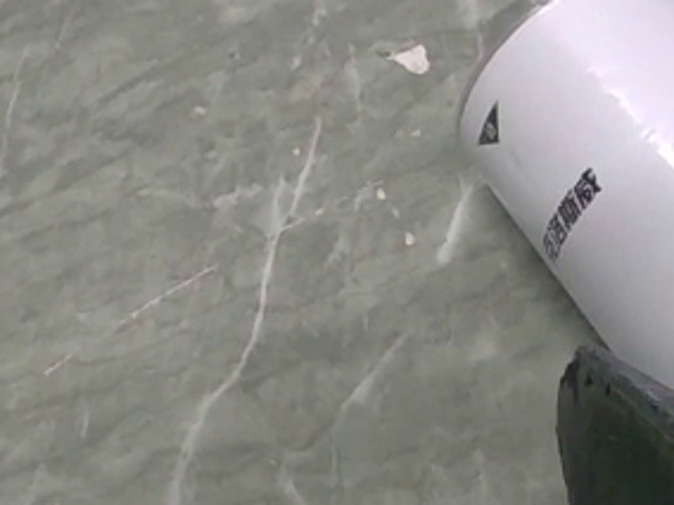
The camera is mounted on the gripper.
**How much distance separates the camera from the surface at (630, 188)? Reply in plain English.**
About 20.6 centimetres from the camera.

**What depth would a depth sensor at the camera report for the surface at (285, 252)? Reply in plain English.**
Close to 26.6 centimetres.

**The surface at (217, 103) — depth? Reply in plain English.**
About 29.5 centimetres from the camera.

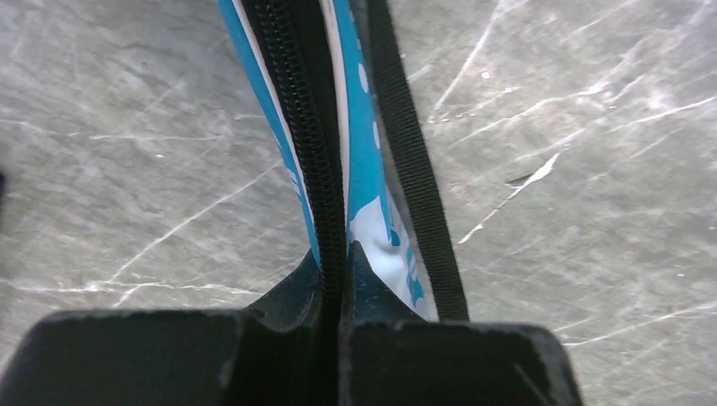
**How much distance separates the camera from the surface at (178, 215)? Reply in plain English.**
About 27.6 centimetres from the camera.

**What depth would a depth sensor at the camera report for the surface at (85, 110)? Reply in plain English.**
Close to 23.2 centimetres.

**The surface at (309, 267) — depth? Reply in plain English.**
About 10.9 centimetres from the camera.

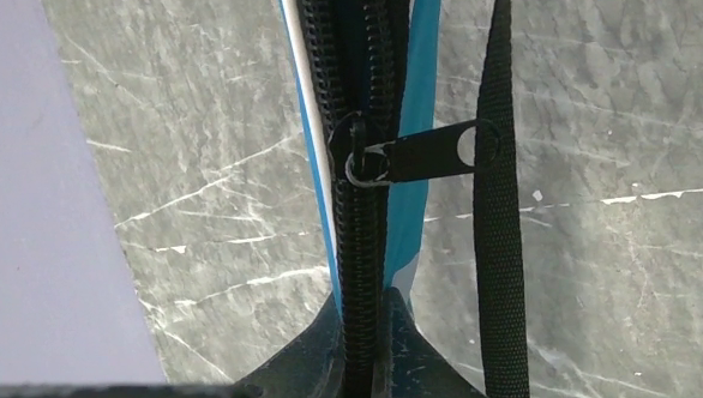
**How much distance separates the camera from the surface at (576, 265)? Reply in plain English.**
About 34.1 centimetres from the camera.

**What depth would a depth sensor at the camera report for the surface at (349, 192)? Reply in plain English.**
Close to 8.7 centimetres.

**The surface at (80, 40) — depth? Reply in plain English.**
About 53.4 centimetres from the camera.

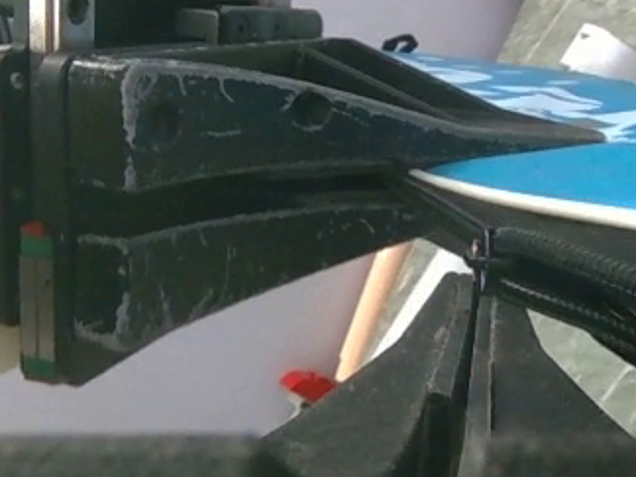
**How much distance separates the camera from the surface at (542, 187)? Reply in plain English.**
About 14.9 centimetres from the camera.

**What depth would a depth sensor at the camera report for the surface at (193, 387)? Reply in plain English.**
Close to 83.4 centimetres.

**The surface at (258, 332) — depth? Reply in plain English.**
About 84.8 centimetres from the camera.

